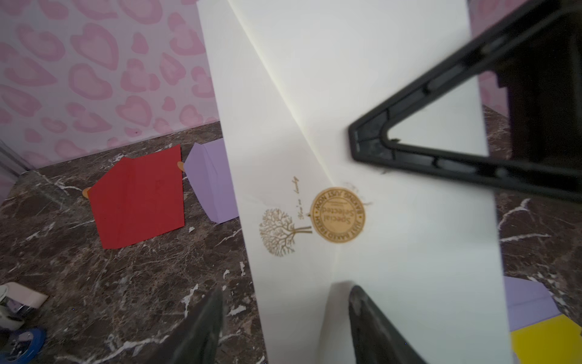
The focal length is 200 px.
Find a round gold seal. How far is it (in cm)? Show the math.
Location: (338, 214)
Edge pixels: (318, 194), (357, 234)
Size in pixels = √((357 - 318)² + (234 - 194)²) = 56 px
Actual size ≈ 2.4 cm
Depth = focal length × actual size / size in pixels = 200 × 2.4 / 56 = 8.6 cm
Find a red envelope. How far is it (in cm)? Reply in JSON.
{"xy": [136, 197], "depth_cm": 39.4}
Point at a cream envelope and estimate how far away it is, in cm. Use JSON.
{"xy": [308, 59], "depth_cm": 9.2}
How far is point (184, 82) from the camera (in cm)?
48.2
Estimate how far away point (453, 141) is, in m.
0.078
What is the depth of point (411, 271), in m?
0.086
